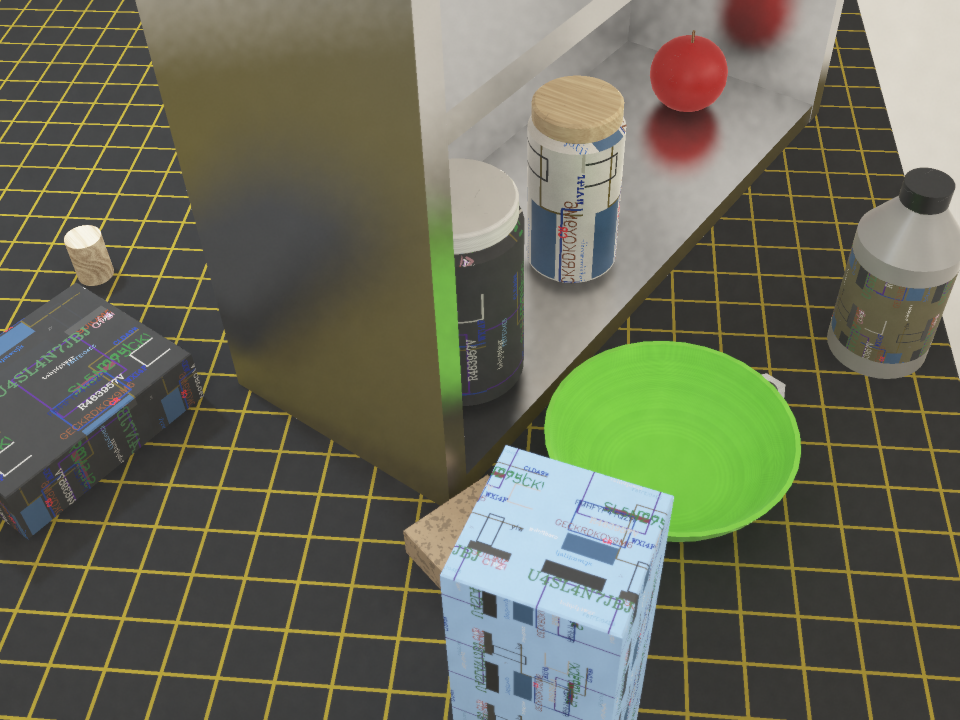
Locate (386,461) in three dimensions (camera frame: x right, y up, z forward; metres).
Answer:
(-0.059, -0.064, 0.704)

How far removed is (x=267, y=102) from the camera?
1.793ft

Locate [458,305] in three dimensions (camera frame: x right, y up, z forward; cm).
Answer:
(-1.3, 3.2, 65.5)

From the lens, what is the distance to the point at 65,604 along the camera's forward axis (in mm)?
654

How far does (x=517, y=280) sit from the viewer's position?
670 millimetres

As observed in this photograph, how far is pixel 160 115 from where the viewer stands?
998 mm

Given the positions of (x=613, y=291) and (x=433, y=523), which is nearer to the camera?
(x=433, y=523)

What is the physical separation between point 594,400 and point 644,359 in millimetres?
43

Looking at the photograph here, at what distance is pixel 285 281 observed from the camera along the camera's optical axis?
0.64 metres

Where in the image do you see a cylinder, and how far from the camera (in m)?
(89, 255), 0.824 m

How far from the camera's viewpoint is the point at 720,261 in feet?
2.77

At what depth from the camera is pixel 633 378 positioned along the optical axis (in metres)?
0.73

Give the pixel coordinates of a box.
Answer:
(80, 401)

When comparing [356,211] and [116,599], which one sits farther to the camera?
[116,599]

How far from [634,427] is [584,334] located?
3.14 inches

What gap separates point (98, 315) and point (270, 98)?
0.28 m

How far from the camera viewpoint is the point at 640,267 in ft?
2.68

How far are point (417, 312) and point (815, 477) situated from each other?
291 millimetres

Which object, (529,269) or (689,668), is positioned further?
(529,269)
